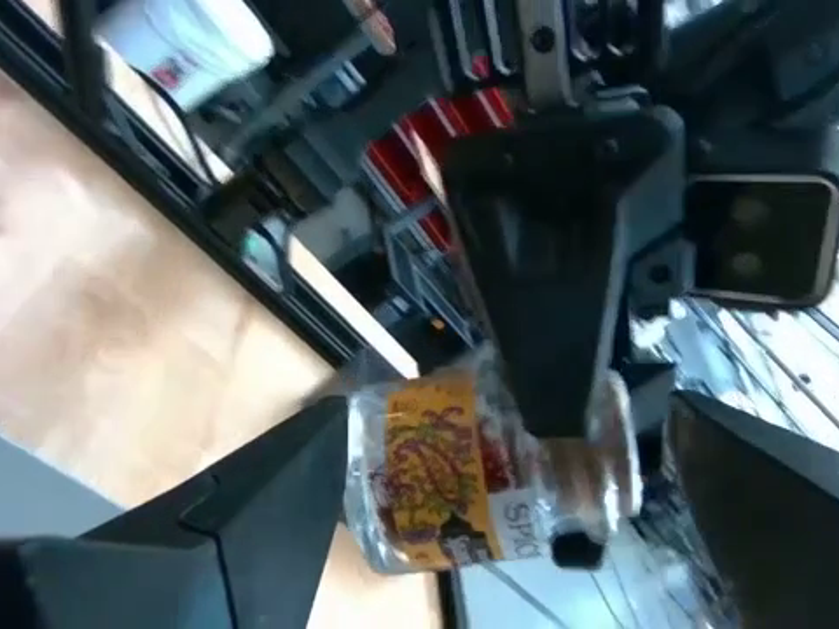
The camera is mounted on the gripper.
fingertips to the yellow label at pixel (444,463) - 0.015m
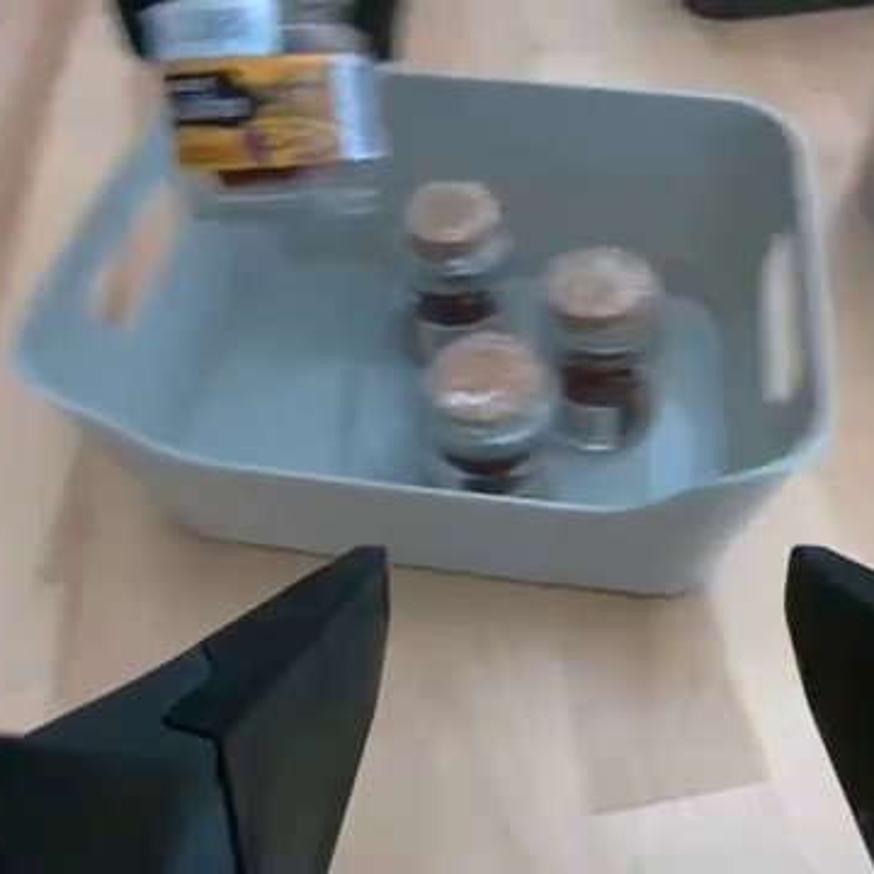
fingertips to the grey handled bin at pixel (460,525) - 0.100m
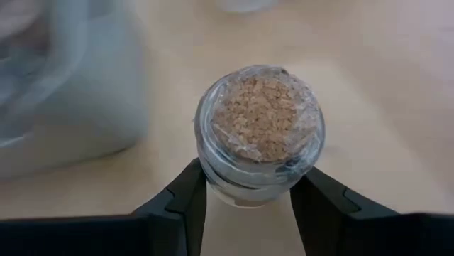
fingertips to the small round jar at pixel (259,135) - 0.047m
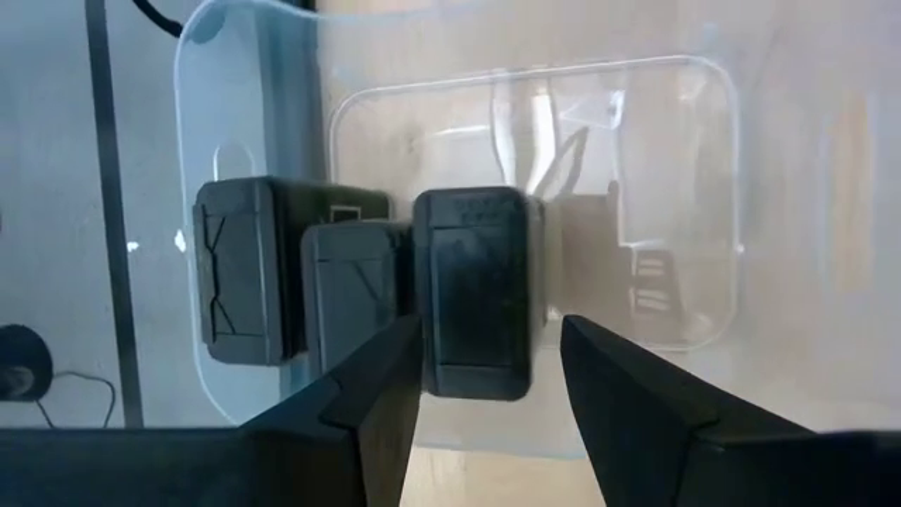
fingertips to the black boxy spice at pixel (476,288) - 0.014m
